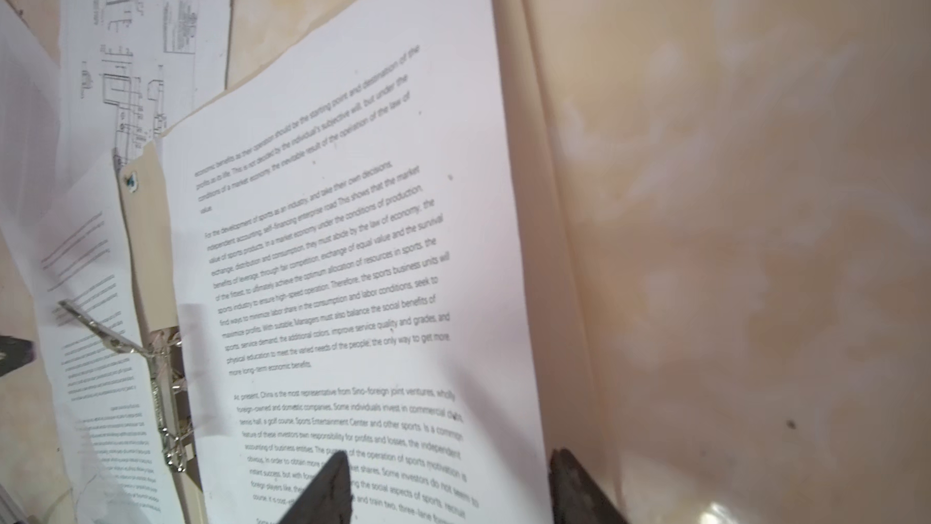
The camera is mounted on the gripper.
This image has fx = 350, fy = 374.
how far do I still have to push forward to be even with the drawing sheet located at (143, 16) I'd say 7.7 inches.
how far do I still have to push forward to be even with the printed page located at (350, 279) I'd say 2.7 inches.
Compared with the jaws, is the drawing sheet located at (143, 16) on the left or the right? Left, judging by the image.
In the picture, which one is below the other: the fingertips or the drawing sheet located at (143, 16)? In the picture, the fingertips are below the drawing sheet located at (143, 16).
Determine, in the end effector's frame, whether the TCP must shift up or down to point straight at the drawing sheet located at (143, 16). It's up.
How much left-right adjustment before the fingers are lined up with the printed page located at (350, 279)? 1.6 inches to the left.
